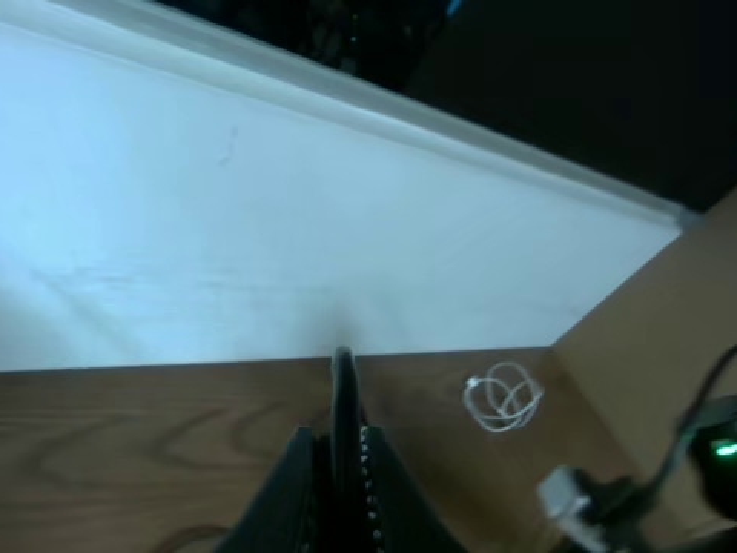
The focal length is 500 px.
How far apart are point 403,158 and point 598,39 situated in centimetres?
27.5

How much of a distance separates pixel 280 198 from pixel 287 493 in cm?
42.0

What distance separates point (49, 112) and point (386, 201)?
317 millimetres

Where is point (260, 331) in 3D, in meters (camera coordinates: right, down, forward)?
(-0.136, 0.068, 0.618)

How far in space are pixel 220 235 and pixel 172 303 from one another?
101 millimetres

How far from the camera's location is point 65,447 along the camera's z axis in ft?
1.51

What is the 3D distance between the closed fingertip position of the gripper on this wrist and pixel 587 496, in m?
0.28

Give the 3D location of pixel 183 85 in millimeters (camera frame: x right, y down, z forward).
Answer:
(-132, -136, 346)

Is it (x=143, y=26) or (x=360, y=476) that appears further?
(x=143, y=26)

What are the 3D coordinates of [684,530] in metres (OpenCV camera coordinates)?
(0.569, 0.460, 0.926)

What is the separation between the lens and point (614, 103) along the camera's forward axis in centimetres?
65.9

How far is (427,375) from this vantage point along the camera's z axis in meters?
0.84

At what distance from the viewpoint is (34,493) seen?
42.2 cm

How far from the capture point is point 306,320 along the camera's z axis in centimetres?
64.3

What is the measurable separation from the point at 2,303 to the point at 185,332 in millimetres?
184

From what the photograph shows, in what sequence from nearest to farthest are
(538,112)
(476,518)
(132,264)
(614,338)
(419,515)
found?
1. (419,515)
2. (132,264)
3. (538,112)
4. (476,518)
5. (614,338)

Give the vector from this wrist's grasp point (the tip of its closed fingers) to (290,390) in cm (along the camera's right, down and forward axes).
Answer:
(-9.8, 11.9, 56.7)

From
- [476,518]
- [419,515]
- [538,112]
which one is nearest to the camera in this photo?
[419,515]

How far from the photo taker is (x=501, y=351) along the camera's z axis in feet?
3.37

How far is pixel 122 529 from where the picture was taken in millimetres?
441

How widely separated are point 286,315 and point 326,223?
6.01 inches

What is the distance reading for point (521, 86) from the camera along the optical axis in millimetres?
569

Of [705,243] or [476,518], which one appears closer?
[476,518]

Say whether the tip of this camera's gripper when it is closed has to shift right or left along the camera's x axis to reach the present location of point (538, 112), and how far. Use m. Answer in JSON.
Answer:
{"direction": "right", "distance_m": 0.210}

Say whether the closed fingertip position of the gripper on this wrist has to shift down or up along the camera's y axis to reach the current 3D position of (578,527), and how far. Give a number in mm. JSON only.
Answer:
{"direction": "down", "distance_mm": 119}

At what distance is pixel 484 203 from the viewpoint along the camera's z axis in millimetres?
614

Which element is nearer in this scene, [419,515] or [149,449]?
[419,515]
